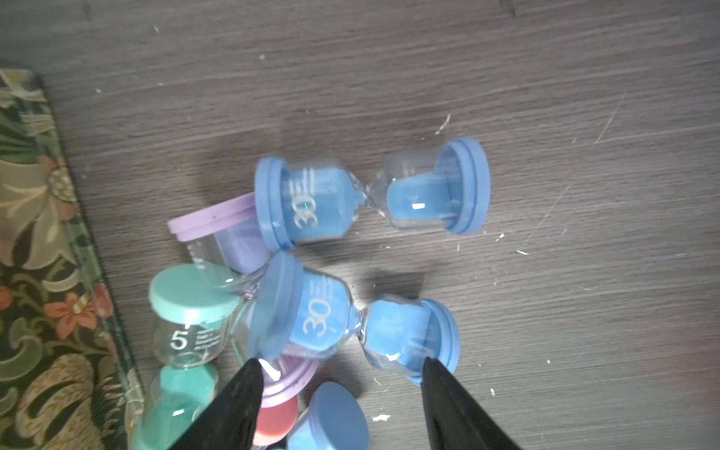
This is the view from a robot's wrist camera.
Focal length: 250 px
Tell me the sideways offset of the teal hourglass seen at <187, 335> relative to the end effector. I need it in centimeters.
Probably 8.8 centimeters to the left.
Tell me the sideways offset of the blue hourglass seen at <323, 315> relative to the end effector. I need it in centimeters.
Probably 1.4 centimeters to the left.
In the approach direction, what's the distance between the fingertips and the teal hourglass seen at <187, 335>? I need it in centimeters.
Around 3.2 centimeters to go.
Robot, how far forward along the gripper's pointing direction is the blue hourglass seen at <323, 315> from your fingertips? I need it in centimeters.
That'd be 2.4 centimeters.
